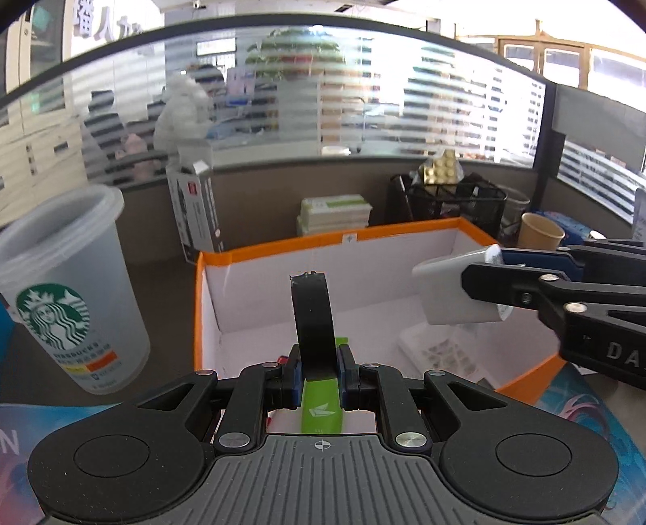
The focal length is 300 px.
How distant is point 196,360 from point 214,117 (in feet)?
1.091

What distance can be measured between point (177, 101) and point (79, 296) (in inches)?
11.29

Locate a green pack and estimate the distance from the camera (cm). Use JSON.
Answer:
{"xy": [321, 404], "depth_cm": 23.4}

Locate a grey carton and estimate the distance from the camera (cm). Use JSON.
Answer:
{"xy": [198, 214], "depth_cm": 35.2}

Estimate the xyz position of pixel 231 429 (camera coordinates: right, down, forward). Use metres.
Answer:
(-0.022, 0.036, 0.063)

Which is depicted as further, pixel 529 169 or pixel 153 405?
pixel 529 169

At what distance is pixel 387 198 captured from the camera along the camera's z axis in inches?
17.26

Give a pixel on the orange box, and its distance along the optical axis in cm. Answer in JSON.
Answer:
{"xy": [343, 242], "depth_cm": 29.1}

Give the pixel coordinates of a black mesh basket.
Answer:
(456, 202)

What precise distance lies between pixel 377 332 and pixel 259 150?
292mm

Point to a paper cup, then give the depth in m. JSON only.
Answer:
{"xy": [539, 234], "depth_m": 0.350}

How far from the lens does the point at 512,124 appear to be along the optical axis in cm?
45.6

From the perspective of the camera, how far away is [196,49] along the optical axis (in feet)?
0.926

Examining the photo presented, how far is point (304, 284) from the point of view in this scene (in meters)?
0.127

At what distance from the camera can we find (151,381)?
25.9 cm

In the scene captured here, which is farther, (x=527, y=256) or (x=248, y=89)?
(x=248, y=89)

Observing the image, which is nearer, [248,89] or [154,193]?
[248,89]

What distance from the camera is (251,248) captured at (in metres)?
0.262

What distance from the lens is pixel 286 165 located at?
1.348 ft

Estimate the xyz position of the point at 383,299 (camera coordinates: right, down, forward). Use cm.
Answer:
(7.1, 2.4, 35.7)

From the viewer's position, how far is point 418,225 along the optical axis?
308mm

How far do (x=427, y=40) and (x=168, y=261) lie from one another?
53.9 centimetres

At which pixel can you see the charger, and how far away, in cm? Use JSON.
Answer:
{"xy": [452, 291], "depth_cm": 14.7}
